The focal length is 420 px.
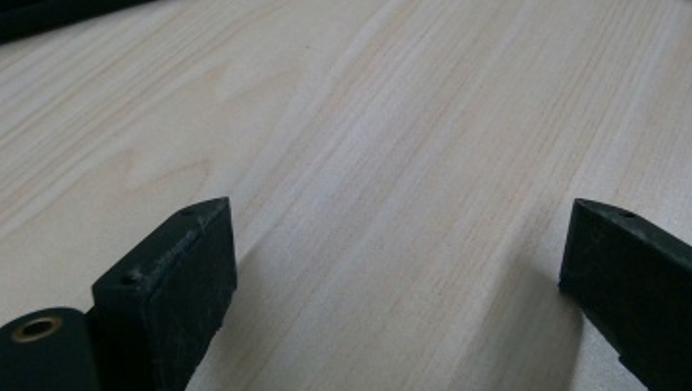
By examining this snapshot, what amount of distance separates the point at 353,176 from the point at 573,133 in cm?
6.8

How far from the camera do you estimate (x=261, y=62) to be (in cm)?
14.0

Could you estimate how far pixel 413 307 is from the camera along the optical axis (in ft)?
0.334

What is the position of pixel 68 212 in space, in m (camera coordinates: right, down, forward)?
(-0.075, 0.005, 0.116)

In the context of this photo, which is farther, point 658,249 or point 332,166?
point 332,166

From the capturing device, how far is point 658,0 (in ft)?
0.494

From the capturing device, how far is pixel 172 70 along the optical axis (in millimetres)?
139

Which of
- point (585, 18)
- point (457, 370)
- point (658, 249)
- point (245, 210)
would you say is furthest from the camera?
point (585, 18)

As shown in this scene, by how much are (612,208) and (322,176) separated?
0.234ft

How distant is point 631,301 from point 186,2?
163 millimetres

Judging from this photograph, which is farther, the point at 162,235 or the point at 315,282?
the point at 315,282

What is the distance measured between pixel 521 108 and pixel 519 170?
23 mm

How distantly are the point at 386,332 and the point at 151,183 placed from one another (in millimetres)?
76

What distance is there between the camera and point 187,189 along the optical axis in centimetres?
11.8

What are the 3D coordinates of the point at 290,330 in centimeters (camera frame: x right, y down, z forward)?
(-1.3, 3.2, 10.0)

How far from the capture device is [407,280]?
0.345 feet

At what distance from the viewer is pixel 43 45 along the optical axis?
145 mm

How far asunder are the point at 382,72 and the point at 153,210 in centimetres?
8.1

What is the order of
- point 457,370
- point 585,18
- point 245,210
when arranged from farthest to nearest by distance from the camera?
1. point 585,18
2. point 245,210
3. point 457,370

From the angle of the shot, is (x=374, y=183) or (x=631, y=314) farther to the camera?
(x=374, y=183)

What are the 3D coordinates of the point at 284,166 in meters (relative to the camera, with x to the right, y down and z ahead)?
(-0.018, -0.008, 0.121)

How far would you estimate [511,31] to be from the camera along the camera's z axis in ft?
0.474

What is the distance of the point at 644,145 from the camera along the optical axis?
0.398 feet
